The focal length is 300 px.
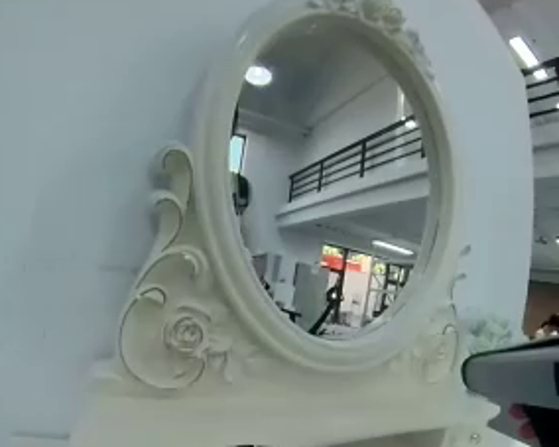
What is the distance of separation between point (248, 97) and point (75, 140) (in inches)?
9.71

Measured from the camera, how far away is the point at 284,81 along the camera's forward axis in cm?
47.9

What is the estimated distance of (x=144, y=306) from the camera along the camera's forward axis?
1.069 ft

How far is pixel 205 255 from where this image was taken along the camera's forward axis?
364 millimetres

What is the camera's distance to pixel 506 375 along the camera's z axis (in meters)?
0.140

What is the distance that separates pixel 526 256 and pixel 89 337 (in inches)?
49.27

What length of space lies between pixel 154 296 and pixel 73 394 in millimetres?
193

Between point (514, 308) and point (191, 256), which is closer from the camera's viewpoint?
point (191, 256)

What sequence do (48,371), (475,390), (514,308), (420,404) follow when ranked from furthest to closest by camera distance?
(514,308)
(420,404)
(48,371)
(475,390)

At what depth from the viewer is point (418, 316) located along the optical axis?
0.526 m

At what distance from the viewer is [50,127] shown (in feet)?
1.125

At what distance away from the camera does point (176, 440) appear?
242 mm

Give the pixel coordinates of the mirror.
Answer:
(335, 223)

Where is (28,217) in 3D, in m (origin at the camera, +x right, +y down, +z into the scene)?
(-0.323, -0.026, 0.321)

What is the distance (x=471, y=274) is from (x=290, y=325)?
507 millimetres

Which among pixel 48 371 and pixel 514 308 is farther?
pixel 514 308

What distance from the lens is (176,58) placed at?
0.415 metres

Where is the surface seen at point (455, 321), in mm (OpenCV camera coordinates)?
(388, 195, 577)
